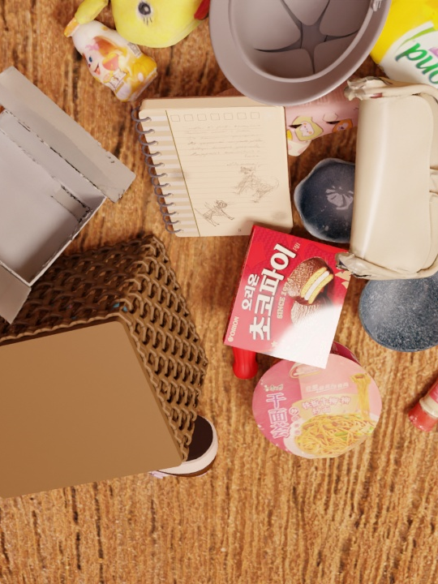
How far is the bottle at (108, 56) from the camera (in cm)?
85.9
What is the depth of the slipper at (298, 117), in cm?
88.1
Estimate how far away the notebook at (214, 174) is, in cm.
88.7
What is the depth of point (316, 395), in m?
1.018
